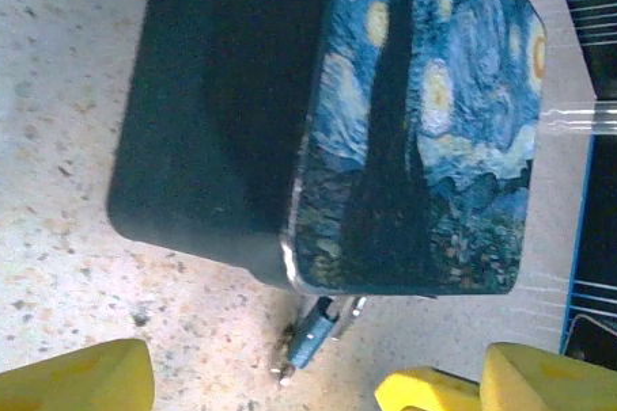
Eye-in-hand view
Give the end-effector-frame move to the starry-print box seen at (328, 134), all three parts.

0.2cm right, 2.6cm up and 4.3cm forward

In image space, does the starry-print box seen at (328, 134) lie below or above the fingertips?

above

